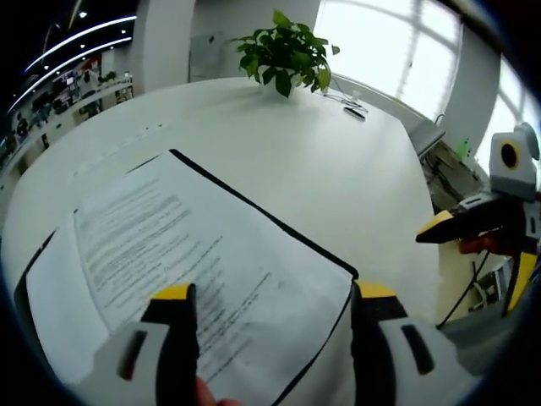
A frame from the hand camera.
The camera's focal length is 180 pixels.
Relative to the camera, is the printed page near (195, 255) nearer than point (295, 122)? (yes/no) yes
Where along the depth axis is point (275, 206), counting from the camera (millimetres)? Roughly 205 millimetres from the viewpoint.
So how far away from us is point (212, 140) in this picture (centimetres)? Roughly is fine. It's roughly 29 centimetres from the lens.
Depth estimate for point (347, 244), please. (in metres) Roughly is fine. Maybe 0.18 metres.
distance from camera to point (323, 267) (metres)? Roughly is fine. About 0.14 metres from the camera.
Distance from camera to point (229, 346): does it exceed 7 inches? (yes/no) no
